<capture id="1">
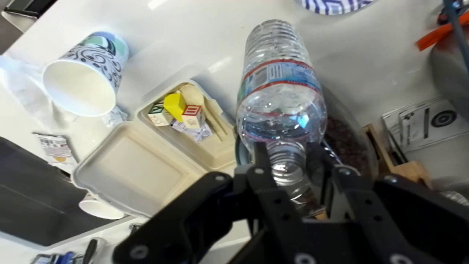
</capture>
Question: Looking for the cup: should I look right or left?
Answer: left

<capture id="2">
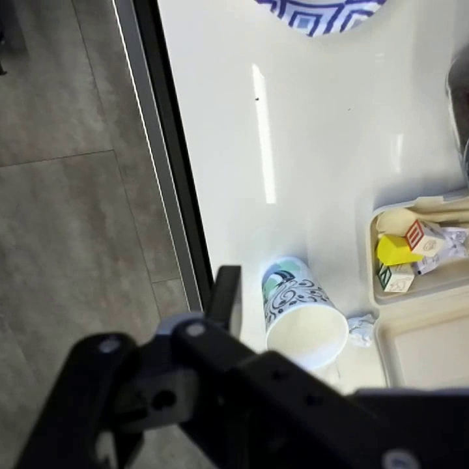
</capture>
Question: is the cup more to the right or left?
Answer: right

